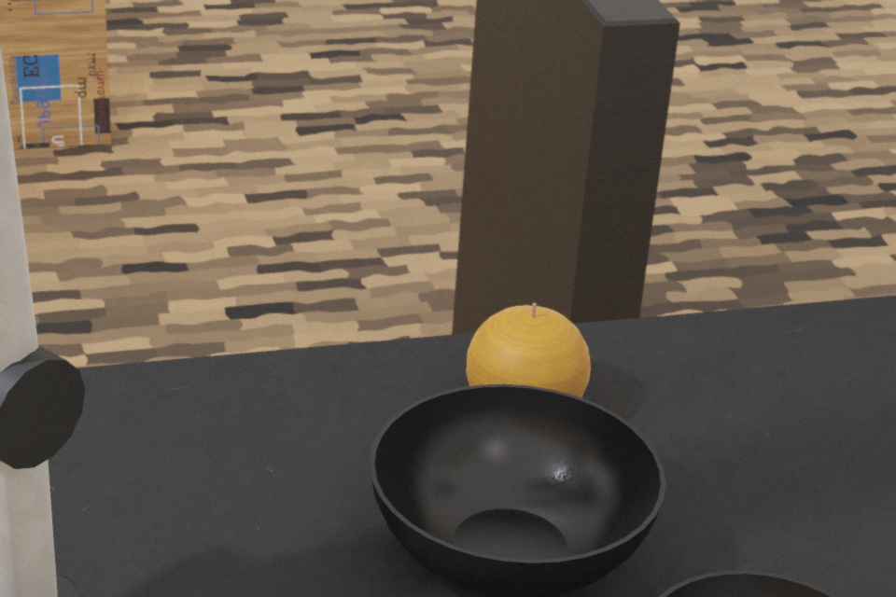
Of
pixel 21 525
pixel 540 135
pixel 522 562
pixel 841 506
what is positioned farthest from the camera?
pixel 540 135

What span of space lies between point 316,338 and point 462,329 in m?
0.23

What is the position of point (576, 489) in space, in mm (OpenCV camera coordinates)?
(81, 120, 1097)

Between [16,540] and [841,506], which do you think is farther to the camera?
[841,506]

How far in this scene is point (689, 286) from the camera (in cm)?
278.4

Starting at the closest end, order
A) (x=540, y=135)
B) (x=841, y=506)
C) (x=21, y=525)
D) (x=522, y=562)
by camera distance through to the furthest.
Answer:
1. (x=21, y=525)
2. (x=522, y=562)
3. (x=841, y=506)
4. (x=540, y=135)

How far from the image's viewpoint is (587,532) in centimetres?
107.4

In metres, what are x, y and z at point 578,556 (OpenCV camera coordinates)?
(0.072, 0.143, 0.967)

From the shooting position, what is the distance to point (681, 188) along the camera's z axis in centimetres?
307.6

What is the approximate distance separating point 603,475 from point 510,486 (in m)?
0.06

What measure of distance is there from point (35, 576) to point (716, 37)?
9.731 ft

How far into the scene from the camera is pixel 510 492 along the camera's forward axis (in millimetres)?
1104

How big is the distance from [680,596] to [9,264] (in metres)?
0.41

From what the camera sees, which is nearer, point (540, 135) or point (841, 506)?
point (841, 506)

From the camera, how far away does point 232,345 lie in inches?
100.65

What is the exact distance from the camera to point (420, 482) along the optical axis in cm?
108.4

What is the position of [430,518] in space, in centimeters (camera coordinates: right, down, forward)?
(-1.1, 13.5, 107.4)

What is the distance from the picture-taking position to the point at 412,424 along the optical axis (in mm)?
1084

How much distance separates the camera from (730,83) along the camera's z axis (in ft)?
11.44

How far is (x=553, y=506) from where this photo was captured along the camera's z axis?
1.10 m

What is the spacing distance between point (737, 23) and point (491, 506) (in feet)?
9.27

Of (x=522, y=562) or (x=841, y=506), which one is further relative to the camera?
(x=841, y=506)

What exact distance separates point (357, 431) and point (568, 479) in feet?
0.50
